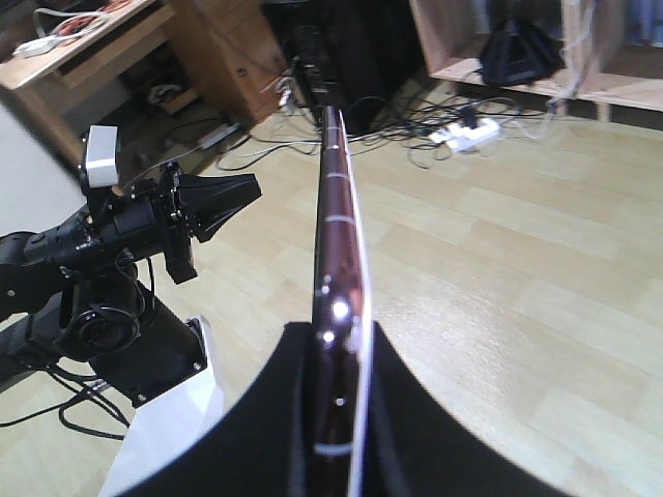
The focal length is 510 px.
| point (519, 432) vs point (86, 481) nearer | point (519, 432) |
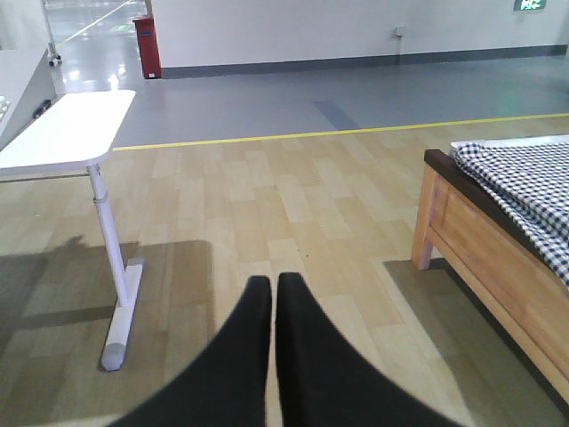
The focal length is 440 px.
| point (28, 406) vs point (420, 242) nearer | point (28, 406) |
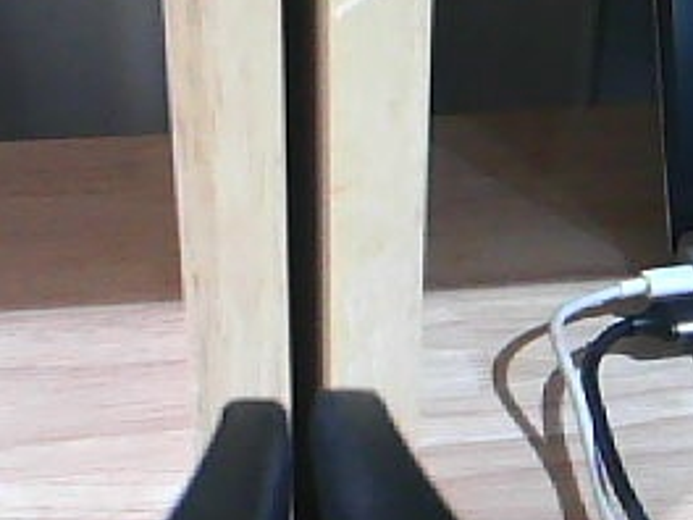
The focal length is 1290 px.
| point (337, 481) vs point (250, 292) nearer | point (337, 481) |
